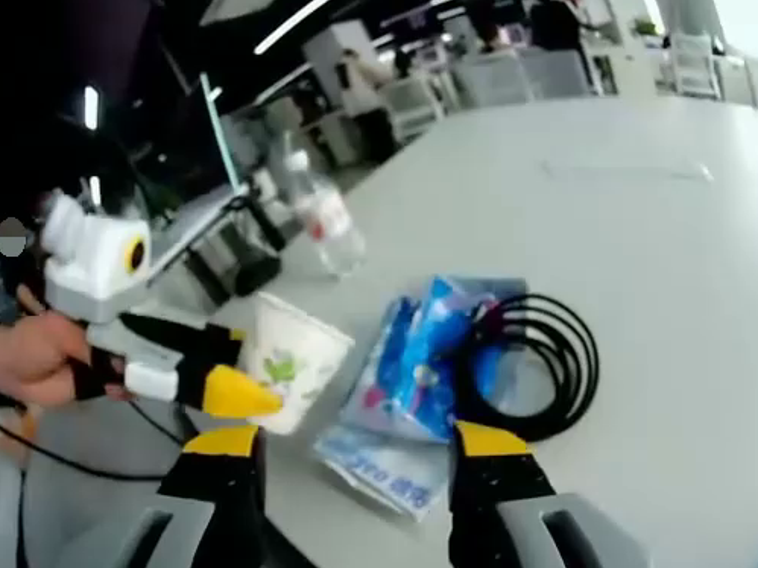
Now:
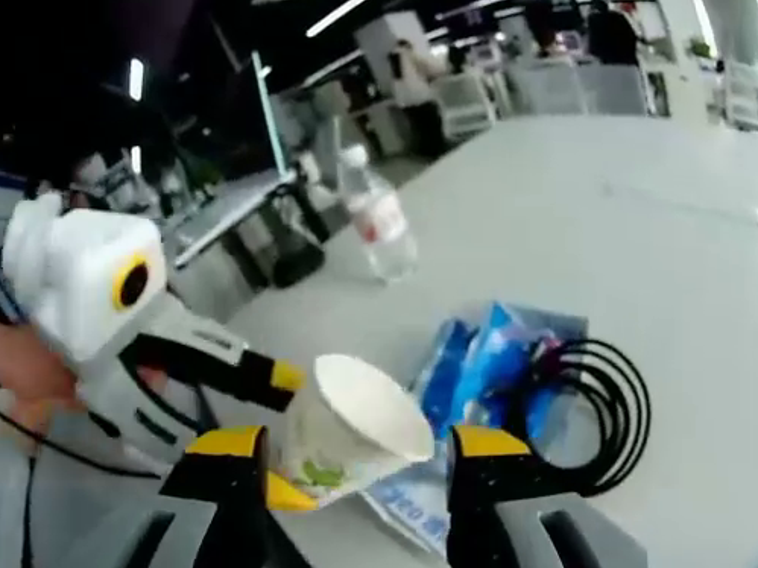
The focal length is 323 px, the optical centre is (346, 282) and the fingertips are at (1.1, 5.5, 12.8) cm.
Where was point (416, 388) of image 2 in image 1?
[371, 363]
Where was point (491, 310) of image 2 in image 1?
[432, 284]
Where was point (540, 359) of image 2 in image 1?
[481, 319]
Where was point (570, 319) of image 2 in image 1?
[510, 281]
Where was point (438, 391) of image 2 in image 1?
[389, 361]
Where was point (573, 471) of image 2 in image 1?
[527, 419]
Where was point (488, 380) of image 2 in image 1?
[434, 346]
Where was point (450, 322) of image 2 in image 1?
[397, 302]
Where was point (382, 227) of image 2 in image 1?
[327, 223]
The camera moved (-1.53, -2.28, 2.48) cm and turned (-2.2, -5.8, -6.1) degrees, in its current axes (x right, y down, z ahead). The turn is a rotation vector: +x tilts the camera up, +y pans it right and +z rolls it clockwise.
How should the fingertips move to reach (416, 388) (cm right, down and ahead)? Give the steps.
Same point in image 1: (371, 363)
Lens distortion: too large to triangulate
Depth ≈ 24.5 cm
Right of the camera ≈ 5.6 cm
Down from the camera ≈ 8.4 cm
Offset = (right, down, depth) − fingertips = (5.6, 8.4, 24.5) − (1.1, 5.5, 12.8) = (4.5, 2.9, 11.7) cm
If I closed now, would that point be between the fingertips? no
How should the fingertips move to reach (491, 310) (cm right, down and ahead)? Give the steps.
Same point in image 1: (432, 284)
Lens distortion: too large to triangulate
Depth ≈ 23.8 cm
Right of the camera ≈ 11.5 cm
Down from the camera ≈ 2.2 cm
Offset = (right, down, depth) − fingertips = (11.5, 2.2, 23.8) − (1.1, 5.5, 12.8) = (10.4, -3.3, 11.0) cm
If I closed now, would that point be between the fingertips? no
